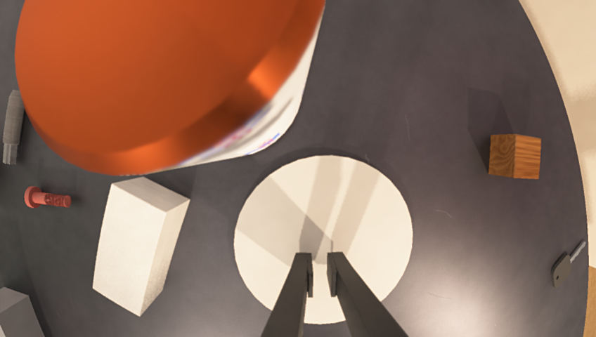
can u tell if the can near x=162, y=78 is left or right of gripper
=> Left, I think.
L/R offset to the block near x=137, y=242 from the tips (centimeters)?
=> My estimate is 8.8 centimeters left.
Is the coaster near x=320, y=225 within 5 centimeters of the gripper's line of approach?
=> Yep.
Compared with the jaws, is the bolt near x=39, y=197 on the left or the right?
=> The bolt near x=39, y=197? left.
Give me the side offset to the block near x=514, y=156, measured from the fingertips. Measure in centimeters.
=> 11.3 centimeters right to line up with the block near x=514, y=156.
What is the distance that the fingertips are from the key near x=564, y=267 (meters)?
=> My estimate: 0.226 meters.
